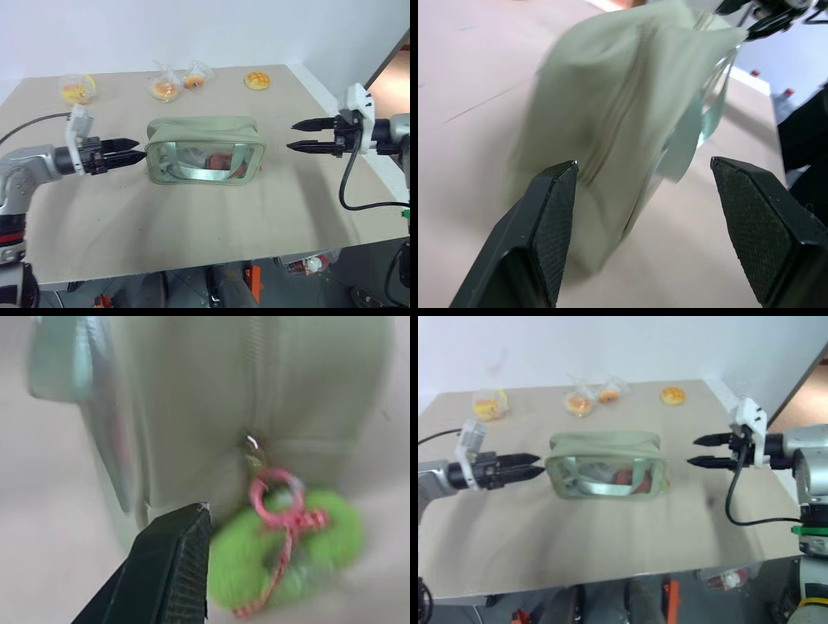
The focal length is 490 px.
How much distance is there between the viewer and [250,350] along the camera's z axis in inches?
5.76

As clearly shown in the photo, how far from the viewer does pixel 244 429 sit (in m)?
0.161

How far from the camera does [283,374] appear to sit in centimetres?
15.1

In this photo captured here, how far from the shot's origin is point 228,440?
16.1cm

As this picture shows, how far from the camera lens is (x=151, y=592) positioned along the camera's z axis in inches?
2.73

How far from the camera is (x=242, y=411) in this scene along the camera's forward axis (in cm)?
15.6

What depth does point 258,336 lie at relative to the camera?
5.71 inches

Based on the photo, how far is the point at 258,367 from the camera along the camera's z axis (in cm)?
14.9

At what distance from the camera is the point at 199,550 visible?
3.46 inches

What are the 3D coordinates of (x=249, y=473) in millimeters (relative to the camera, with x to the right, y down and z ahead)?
(16, 1, 174)
